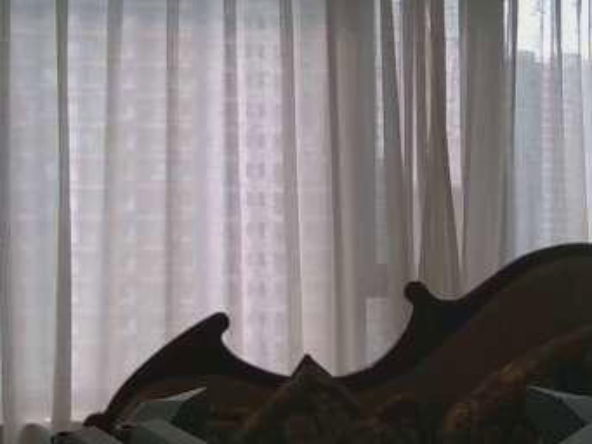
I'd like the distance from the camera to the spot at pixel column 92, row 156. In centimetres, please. 242.2 centimetres
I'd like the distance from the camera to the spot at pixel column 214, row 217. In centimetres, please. 245.6 centimetres
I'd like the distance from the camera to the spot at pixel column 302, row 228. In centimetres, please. 248.6 centimetres
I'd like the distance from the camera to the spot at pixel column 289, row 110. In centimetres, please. 250.2 centimetres
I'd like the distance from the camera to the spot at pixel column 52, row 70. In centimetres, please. 242.4 centimetres
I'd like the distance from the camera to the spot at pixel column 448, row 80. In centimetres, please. 259.2 centimetres
